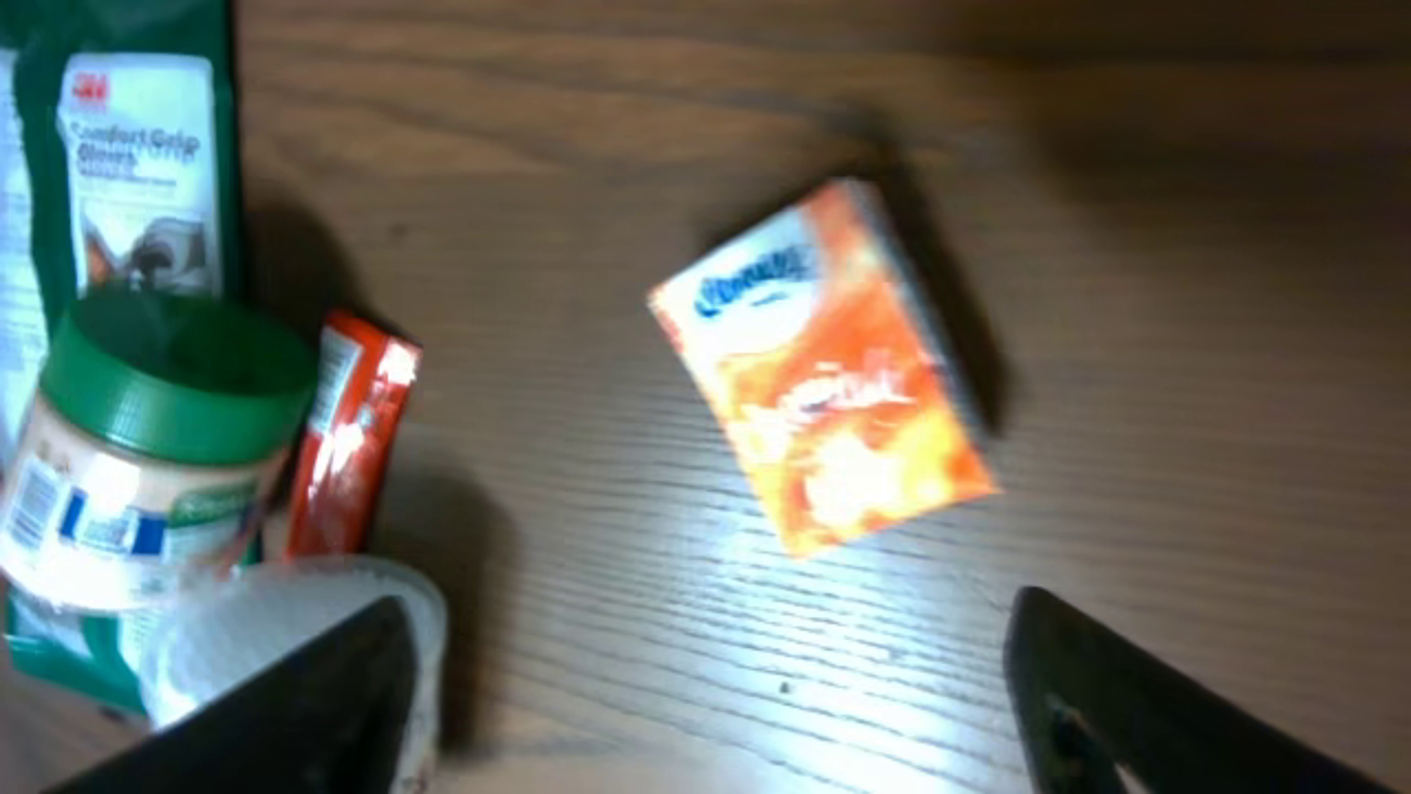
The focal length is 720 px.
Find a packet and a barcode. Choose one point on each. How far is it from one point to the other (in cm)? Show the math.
Packet: pixel (790, 318), depth: about 15.3 cm
Barcode: pixel (340, 351), depth: about 22.7 cm
Offset in the image plane: about 13.4 cm
Depth offset = 22.7 - 15.3 = 7.4 cm
Distance = sqrt(offset in the image plane^2 + depth offset^2) = sqrt(13.4^2 + 7.4^2) = 15.3 cm
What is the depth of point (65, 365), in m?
0.190
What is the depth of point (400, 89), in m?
0.211
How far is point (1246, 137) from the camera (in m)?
0.145
